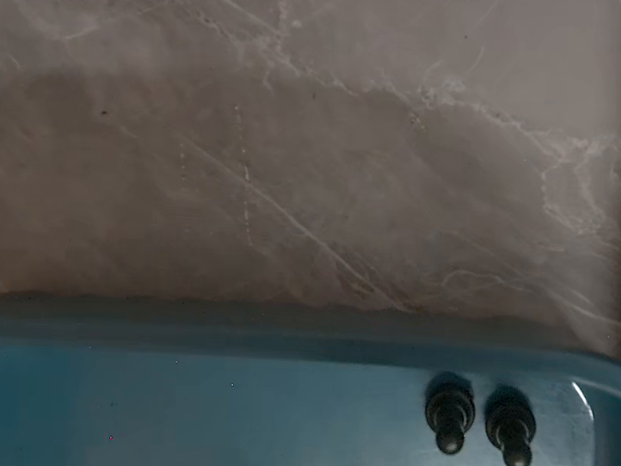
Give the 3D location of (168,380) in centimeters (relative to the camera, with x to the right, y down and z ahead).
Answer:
(-4.4, 4.6, 18.2)

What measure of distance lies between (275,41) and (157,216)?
0.064 meters

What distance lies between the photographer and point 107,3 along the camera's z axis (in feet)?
0.583

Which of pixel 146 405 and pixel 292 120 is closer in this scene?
pixel 292 120

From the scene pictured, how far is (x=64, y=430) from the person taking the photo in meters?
0.195

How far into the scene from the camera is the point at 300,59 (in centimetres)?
16.3

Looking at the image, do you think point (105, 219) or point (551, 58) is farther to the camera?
point (105, 219)

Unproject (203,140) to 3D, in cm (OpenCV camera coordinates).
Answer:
(-3.1, -2.6, 17.4)

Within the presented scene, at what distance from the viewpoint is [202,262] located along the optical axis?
0.178 m

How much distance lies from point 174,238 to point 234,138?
0.119 feet

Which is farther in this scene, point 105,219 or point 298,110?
point 105,219

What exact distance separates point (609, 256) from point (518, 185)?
0.035 metres

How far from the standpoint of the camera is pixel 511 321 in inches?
5.95

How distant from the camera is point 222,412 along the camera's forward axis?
0.179 metres

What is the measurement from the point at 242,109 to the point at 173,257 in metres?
0.050

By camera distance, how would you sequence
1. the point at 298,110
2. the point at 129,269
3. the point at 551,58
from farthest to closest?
the point at 129,269 → the point at 298,110 → the point at 551,58

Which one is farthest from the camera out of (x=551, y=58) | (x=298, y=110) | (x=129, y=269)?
(x=129, y=269)

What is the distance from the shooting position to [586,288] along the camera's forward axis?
0.471 ft

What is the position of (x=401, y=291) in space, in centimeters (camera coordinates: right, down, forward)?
(2.9, 1.7, 16.1)

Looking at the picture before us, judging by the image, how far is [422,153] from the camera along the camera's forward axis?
155 millimetres

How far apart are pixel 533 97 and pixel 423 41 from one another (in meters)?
0.036

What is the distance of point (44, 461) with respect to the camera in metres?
0.199

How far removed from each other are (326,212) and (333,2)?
5.8 centimetres
